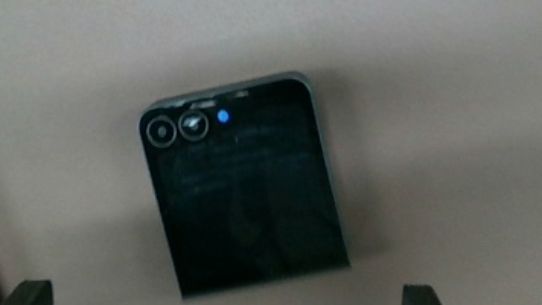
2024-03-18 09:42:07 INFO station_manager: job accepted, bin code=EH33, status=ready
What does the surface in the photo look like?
A plain, pale beige or greyish surface
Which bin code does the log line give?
EH33
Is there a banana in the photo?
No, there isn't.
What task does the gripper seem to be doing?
Reaching to pick up a phone
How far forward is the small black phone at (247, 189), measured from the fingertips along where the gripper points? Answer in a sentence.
In the pointing direction, the distance still to close between the jaws and the small black phone at (247, 189) is 7.1 centimetres.
